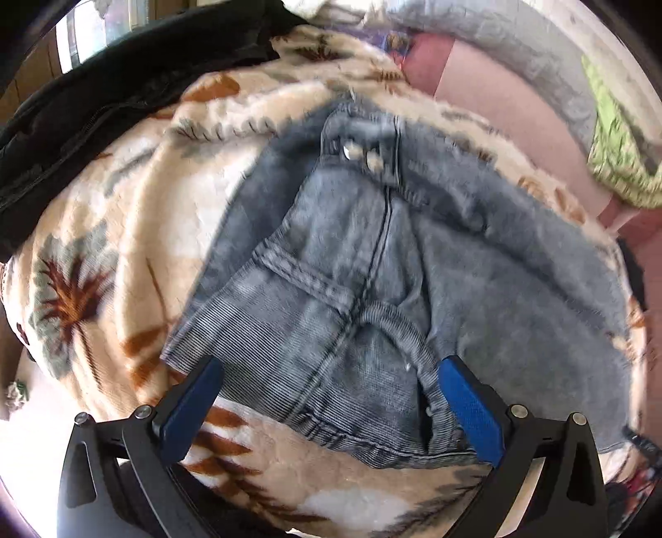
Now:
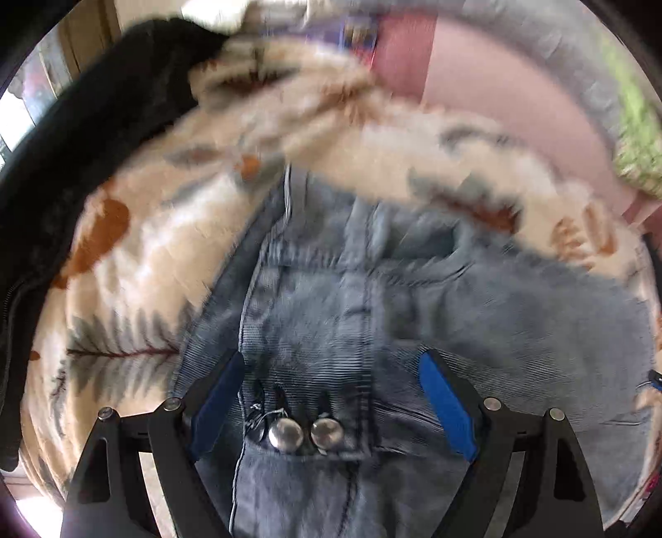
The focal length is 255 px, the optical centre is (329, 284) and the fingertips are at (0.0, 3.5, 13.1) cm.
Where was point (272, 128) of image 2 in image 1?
[336, 77]
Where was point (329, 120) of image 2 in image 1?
[372, 83]
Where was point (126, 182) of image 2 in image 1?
[236, 74]
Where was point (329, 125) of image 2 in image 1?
[373, 85]
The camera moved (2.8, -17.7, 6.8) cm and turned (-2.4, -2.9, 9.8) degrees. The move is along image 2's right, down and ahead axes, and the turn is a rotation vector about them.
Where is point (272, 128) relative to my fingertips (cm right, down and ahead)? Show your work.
In image 1: (336, 77)
Lens distortion: too large to triangulate
Depth: about 21.6 cm
Right of the camera: about -5.8 cm
Down from the camera: about -15.6 cm
From the fingertips = (right, down, depth) - fingertips = (-5.8, -15.6, 21.6) - (0.0, 3.5, 13.1) = (-5.8, -19.1, 8.5) cm
If I closed now, would that point be between the fingertips? no
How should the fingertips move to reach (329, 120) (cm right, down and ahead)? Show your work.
In image 1: (372, 83)
Lens distortion: too large to triangulate
Depth: about 23.5 cm
Right of the camera: about 0.0 cm
Down from the camera: about -17.9 cm
From the fingertips = (right, down, depth) - fingertips = (0.0, -17.9, 23.5) - (0.0, 3.5, 13.1) = (0.0, -21.4, 10.4) cm
If I closed now, would that point be between the fingertips? no
